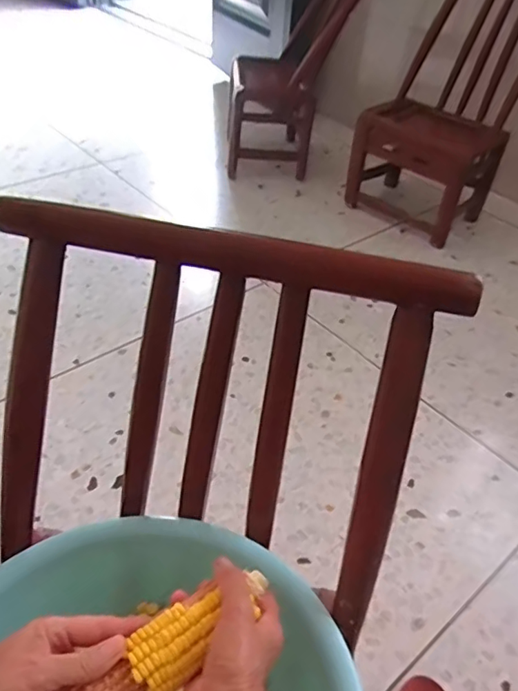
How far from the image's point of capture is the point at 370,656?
77.6 centimetres

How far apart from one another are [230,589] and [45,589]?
0.200 m

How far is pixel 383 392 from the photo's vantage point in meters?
0.423

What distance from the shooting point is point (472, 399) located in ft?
3.907

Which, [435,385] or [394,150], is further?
[394,150]

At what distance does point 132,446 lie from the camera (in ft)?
1.689

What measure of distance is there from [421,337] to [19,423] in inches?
14.02

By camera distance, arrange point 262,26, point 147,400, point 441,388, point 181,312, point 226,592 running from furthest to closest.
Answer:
1. point 262,26
2. point 441,388
3. point 181,312
4. point 147,400
5. point 226,592

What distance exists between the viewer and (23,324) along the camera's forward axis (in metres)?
0.475

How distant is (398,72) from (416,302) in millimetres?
2258

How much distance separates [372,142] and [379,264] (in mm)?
1373

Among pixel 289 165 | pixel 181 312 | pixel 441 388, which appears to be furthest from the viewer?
pixel 289 165

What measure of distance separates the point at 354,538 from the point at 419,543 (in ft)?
1.825

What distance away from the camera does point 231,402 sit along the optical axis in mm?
1118

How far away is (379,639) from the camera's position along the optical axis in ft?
2.623

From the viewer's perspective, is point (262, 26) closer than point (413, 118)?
No

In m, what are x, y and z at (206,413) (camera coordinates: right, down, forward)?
(-0.049, 0.065, 0.490)

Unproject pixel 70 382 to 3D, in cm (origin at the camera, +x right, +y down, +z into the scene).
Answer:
(-41.7, 8.5, 116.6)

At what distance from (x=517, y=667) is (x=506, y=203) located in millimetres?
1571

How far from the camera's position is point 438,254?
5.374 feet

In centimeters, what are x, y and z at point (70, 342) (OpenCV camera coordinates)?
(-45.1, -0.5, 126.5)

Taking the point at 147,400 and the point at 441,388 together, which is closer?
the point at 147,400

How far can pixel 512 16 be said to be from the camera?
5.192 ft
